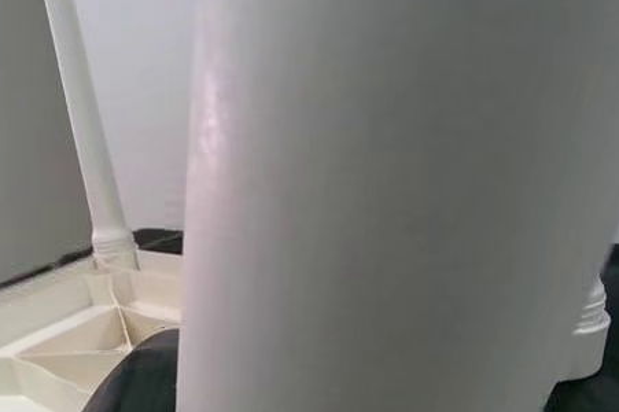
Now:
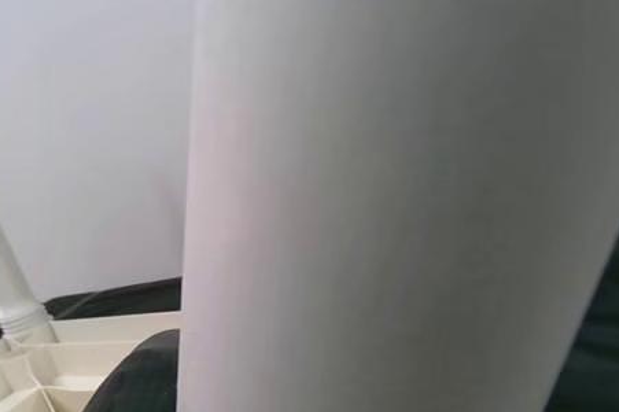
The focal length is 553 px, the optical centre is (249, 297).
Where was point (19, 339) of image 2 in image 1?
[106, 260]
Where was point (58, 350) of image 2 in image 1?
[137, 278]
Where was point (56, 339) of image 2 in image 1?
[138, 267]
